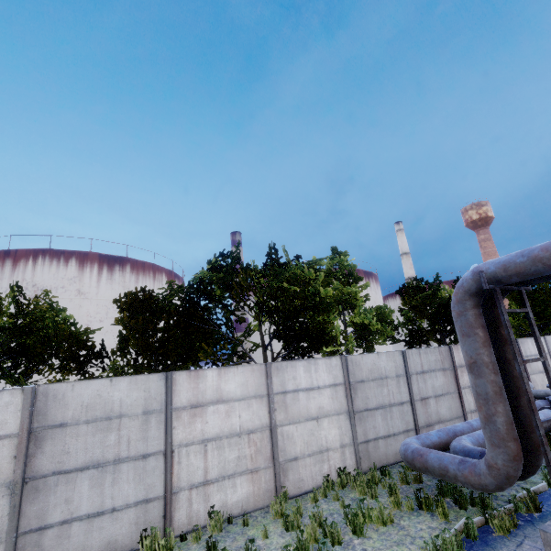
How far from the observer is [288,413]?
8.93m

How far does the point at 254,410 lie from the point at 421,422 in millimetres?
6795

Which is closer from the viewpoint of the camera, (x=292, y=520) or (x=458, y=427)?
(x=292, y=520)

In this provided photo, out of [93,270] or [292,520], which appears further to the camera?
[93,270]

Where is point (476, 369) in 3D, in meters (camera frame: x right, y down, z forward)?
(4.22, 1.98, 6.13)

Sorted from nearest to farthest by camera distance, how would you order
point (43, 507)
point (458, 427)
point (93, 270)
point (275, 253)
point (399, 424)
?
point (43, 507) → point (458, 427) → point (399, 424) → point (275, 253) → point (93, 270)

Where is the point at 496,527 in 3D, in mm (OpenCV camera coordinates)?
(4456, 5091, 5851)

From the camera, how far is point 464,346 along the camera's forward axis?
6.38 metres

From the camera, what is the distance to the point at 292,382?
9.28m

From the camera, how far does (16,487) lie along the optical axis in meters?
5.89

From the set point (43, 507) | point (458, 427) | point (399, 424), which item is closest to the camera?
point (43, 507)

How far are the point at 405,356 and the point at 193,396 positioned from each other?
8.12m

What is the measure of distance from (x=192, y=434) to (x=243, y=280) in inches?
202

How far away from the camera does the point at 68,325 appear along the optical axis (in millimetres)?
13725

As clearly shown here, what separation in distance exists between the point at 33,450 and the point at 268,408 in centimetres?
553

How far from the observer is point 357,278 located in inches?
737

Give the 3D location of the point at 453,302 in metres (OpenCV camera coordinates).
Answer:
(4.06, 0.62, 6.67)

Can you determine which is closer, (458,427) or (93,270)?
(458,427)

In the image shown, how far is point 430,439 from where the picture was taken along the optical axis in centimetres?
842

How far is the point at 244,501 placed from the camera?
7.71 meters

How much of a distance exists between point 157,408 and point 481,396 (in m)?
7.48

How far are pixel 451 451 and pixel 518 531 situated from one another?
1839 mm

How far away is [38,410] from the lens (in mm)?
6501
